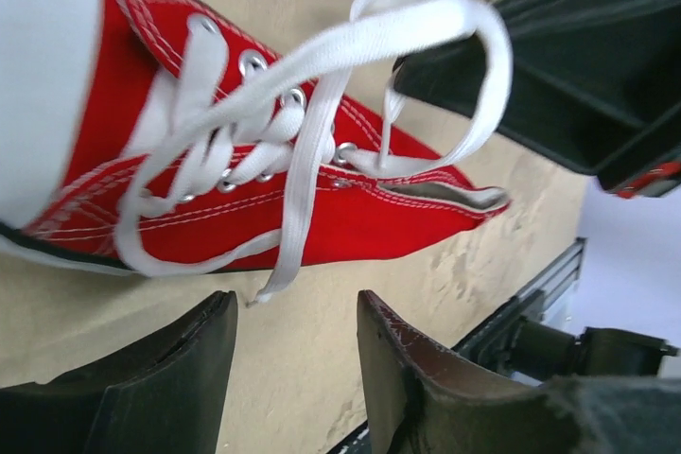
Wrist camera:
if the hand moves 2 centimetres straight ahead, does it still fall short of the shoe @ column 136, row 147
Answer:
no
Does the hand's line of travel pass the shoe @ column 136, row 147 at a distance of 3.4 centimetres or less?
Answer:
no
